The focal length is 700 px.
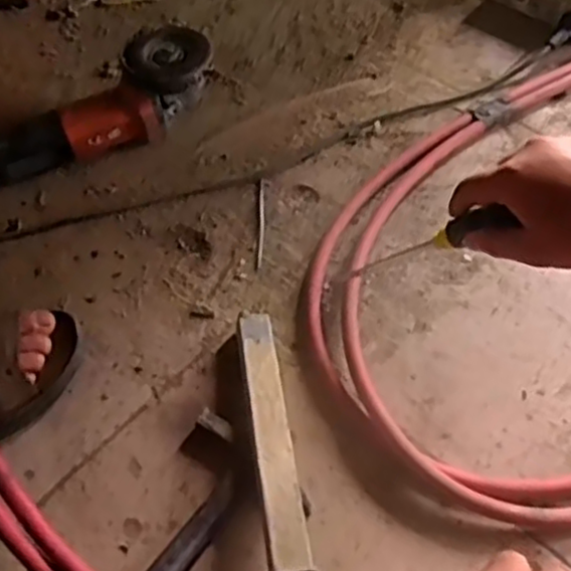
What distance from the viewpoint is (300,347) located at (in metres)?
0.646

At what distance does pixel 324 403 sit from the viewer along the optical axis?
2.012 feet

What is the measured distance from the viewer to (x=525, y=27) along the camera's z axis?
0.911 metres

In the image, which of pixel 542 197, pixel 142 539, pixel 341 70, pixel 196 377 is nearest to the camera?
pixel 542 197

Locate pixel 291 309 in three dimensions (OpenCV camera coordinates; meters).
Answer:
(0.005, 0.023, 0.674)

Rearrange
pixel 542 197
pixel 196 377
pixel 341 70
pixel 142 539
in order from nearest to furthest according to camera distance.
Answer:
pixel 542 197
pixel 142 539
pixel 196 377
pixel 341 70

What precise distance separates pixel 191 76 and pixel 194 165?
0.101 metres

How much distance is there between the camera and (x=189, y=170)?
0.767 m

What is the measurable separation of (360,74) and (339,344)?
38.2cm

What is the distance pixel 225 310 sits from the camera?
667 millimetres

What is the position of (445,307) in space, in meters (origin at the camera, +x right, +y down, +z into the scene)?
(0.153, 0.020, 0.672)

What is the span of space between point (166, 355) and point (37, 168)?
0.265 m

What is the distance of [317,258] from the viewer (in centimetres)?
70.0

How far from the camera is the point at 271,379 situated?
0.600 m

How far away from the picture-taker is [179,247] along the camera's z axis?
0.709 m

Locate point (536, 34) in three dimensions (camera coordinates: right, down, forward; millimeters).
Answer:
(325, -325, 906)

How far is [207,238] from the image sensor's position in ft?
2.353

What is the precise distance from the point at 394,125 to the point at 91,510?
520mm

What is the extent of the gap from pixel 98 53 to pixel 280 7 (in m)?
0.250

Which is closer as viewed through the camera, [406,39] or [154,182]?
[154,182]

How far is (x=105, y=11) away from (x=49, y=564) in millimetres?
712

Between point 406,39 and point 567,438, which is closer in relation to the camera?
point 567,438

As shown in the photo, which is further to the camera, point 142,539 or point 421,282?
point 421,282
